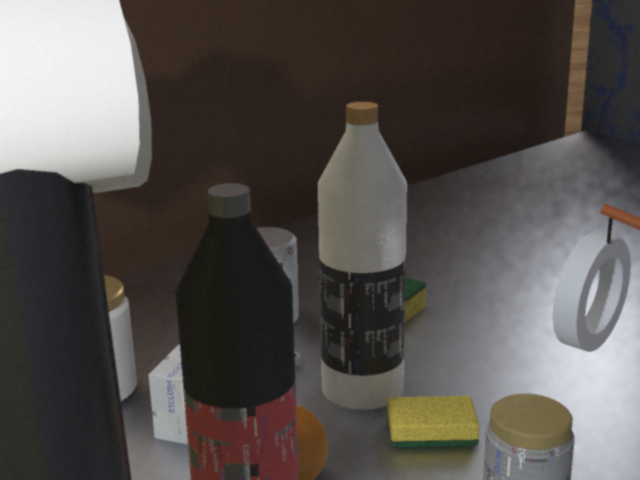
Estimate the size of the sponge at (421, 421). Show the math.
Real size ≈ 8.6 cm
Opposite edges: (388, 422), (477, 420)
Size in the image = √((477 - 388)² + (422 - 420)²) = 89 px
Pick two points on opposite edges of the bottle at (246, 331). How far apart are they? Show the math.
Real size ≈ 8.5 cm
Opposite edges: (179, 334), (293, 330)
Size in the image = √((293 - 179)² + (334 - 330)²) = 114 px
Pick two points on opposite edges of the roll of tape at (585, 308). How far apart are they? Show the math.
Real size ≈ 10.0 cm
Opposite edges: (573, 346), (607, 243)
Size in the image = √((607 - 573)² + (346 - 243)²) = 108 px
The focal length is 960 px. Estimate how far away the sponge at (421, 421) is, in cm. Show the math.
Depth = focal length · real size / size in the image = 960 · 8.6 / 89 = 92.8 cm
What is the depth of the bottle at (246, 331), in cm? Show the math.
Depth = focal length · real size / size in the image = 960 · 8.5 / 114 = 71.6 cm
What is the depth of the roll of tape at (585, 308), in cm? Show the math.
Depth = focal length · real size / size in the image = 960 · 10.0 / 108 = 88.9 cm
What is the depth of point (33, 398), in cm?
43.8
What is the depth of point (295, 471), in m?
0.766
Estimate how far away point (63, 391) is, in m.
0.444
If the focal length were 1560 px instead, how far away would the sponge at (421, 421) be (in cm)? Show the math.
Depth = focal length · real size / size in the image = 1560 · 8.6 / 89 = 150.7 cm
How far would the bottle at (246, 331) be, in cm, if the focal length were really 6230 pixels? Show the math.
Depth = focal length · real size / size in the image = 6230 · 8.5 / 114 = 464.5 cm
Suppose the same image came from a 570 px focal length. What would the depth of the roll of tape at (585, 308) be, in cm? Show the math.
Depth = focal length · real size / size in the image = 570 · 10.0 / 108 = 52.8 cm
